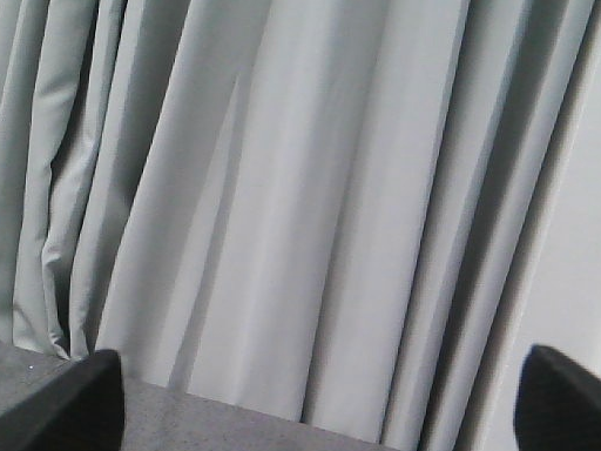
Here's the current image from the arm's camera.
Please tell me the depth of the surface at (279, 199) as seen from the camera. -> ~29.4 inches
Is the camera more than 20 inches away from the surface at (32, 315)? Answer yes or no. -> Yes
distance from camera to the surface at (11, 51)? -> ~29.9 inches
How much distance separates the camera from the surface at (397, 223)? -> ~29.3 inches
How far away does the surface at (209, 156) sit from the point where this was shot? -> ~30.9 inches
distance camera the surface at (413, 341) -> ~29.9 inches
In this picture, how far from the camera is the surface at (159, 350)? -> ~31.8 inches
